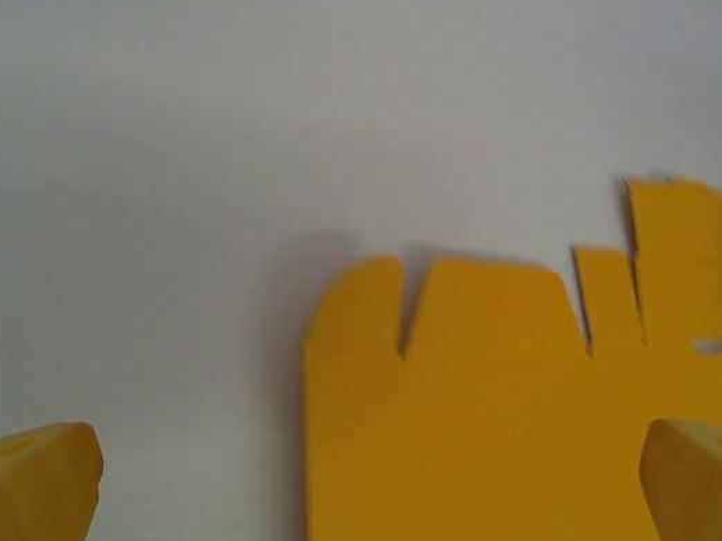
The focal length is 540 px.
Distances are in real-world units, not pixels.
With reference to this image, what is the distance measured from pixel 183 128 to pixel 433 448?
0.140 m

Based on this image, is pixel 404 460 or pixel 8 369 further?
pixel 404 460

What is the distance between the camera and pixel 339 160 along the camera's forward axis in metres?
0.208

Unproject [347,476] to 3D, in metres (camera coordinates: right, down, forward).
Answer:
(-0.004, 0.066, 0.174)

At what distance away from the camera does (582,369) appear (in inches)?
9.30

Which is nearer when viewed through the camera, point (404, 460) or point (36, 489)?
point (36, 489)

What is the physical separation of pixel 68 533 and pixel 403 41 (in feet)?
0.725

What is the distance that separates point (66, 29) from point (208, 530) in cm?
16.2

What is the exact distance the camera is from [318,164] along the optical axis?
7.99 inches

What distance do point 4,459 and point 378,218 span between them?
152 mm

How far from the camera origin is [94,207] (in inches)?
6.36

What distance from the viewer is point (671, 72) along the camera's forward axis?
0.342 metres

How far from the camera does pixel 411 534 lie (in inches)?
7.07

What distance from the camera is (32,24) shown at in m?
0.164

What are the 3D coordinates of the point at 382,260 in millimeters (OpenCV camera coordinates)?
(8, -4, 202)

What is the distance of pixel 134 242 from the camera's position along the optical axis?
0.540ft
